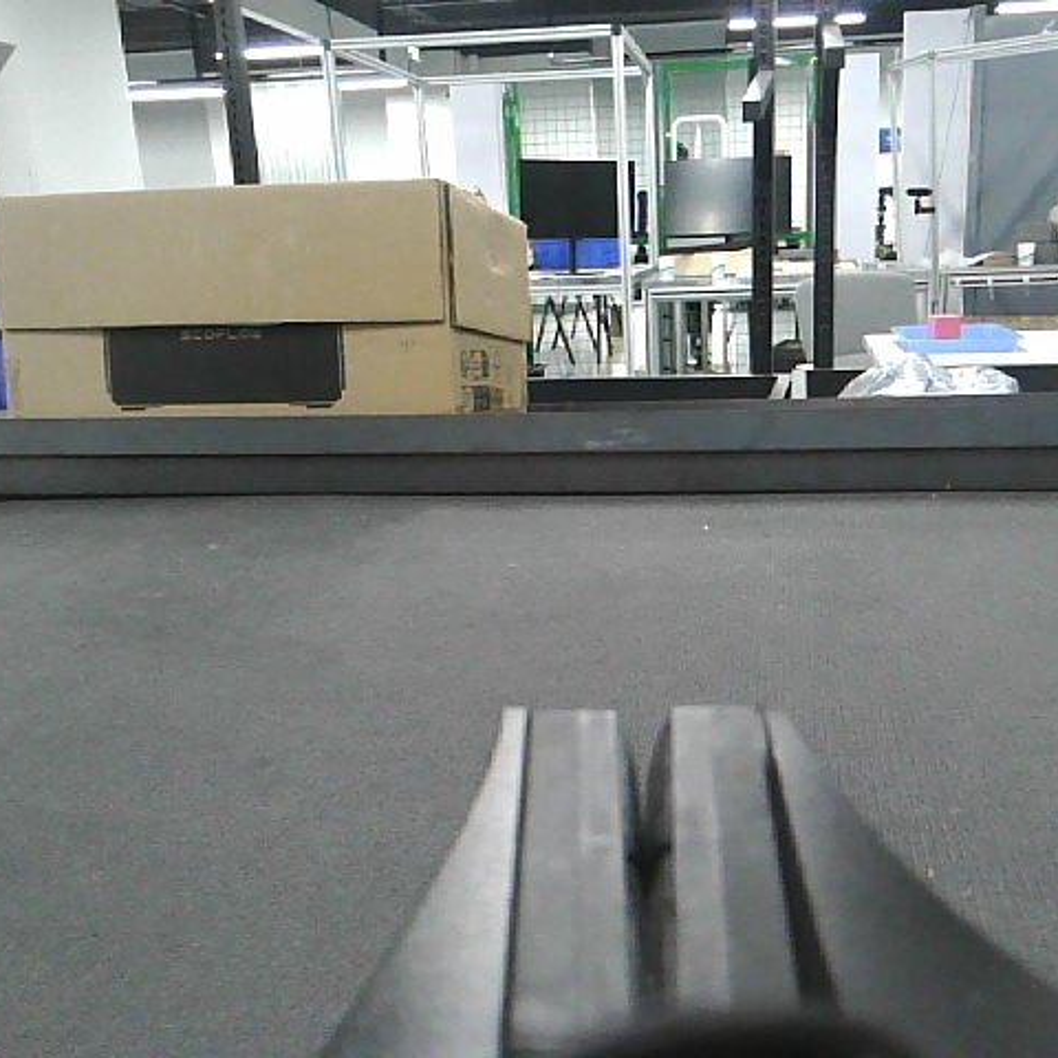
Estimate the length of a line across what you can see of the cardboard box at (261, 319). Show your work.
Actual span ≈ 20.6 cm
Opposite edges: (260, 187), (262, 414)
Apparent span = √((262 - 260)² + (414 - 187)²) = 227 px
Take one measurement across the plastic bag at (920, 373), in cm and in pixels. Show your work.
Actual span ≈ 20.3 cm
Opposite edges: (857, 375), (998, 371)
Apparent span = √((998 - 857)² + (375 - 371)²) = 141 px
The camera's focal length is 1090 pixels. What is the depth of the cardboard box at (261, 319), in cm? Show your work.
Distance from the camera = focal length × actual span / apparent span = 1090 × 20.6 / 227 = 98.9 cm
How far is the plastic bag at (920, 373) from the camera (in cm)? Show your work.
Distance from the camera = focal length × actual span / apparent span = 1090 × 20.3 / 141 = 156.9 cm
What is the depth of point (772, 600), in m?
0.696
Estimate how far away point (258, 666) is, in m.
0.630
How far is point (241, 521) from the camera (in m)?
0.947
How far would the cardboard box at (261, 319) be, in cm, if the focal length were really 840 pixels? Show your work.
Distance from the camera = focal length × actual span / apparent span = 840 × 20.6 / 227 = 76.2 cm
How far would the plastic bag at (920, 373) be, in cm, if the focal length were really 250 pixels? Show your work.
Distance from the camera = focal length × actual span / apparent span = 250 × 20.3 / 141 = 36.0 cm
